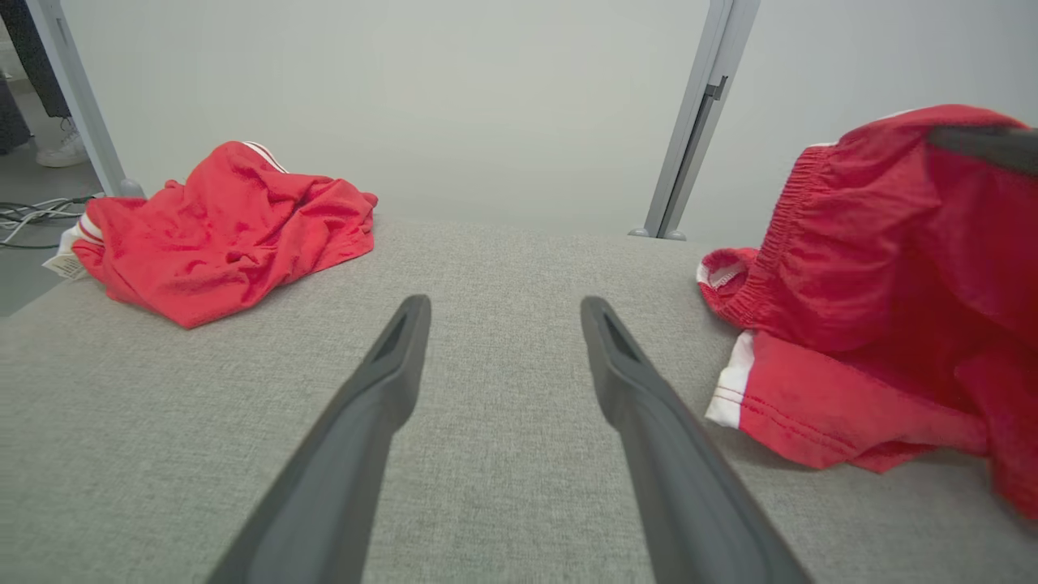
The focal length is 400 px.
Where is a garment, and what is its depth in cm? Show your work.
Location: (881, 298)
Edges: (867, 124), (867, 468)
Span in pixels = 468 - 124 = 344 px
Real span ≈ 18.5 cm
Distance from the camera = focal length · real span / span in pixels = 400 · 18.5 / 344 = 21.5 cm
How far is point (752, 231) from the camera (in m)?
0.72
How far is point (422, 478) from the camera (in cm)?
18.5
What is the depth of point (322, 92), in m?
0.62
